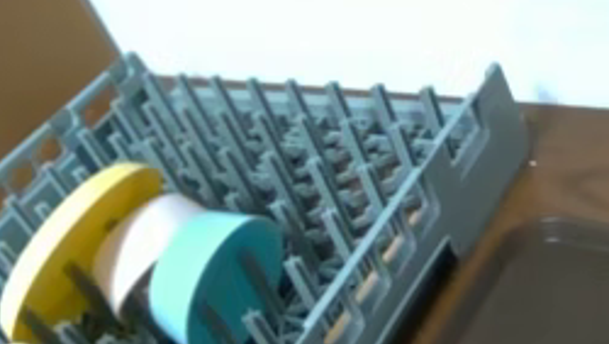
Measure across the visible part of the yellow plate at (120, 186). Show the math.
Actual size: about 15.8 cm
Edge pixels: (15, 340), (128, 163)
Size in the image = sqrt((128 - 15)^2 + (340 - 163)^2) = 210 px
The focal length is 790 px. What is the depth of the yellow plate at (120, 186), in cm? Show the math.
Distance = focal length * actual size / size in the image = 790 * 15.8 / 210 = 59.4 cm
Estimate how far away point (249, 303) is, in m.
0.603
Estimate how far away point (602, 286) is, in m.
0.589
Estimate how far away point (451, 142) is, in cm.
64.6
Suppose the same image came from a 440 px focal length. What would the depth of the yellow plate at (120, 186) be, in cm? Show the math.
Distance = focal length * actual size / size in the image = 440 * 15.8 / 210 = 33.1 cm
